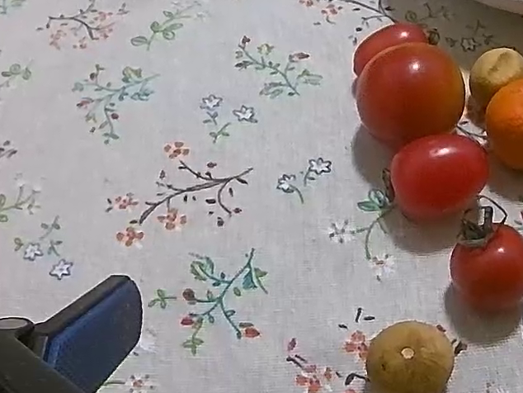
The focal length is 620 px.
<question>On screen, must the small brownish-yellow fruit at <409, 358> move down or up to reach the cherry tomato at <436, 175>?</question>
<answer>Up.</answer>
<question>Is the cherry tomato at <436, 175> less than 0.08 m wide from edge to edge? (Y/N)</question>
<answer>Y.</answer>
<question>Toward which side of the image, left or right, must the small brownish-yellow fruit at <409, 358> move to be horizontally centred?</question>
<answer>Left.</answer>
